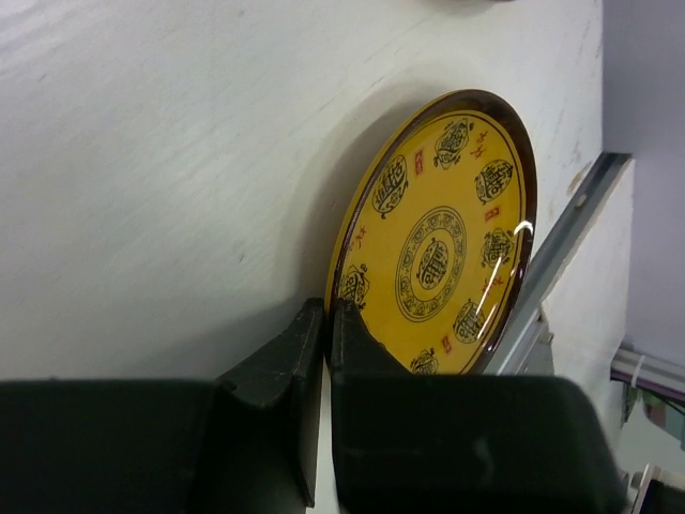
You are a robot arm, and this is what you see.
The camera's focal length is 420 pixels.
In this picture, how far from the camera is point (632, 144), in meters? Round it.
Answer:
Around 0.38 m.
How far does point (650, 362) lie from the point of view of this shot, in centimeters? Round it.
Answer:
Maybe 52 cm.
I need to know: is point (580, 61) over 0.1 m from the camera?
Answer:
Yep
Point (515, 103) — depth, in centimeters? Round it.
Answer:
It's roughly 21 cm from the lens.
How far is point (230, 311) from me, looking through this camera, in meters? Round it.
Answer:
Around 0.12 m.
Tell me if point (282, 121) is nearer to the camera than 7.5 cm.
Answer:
Nope
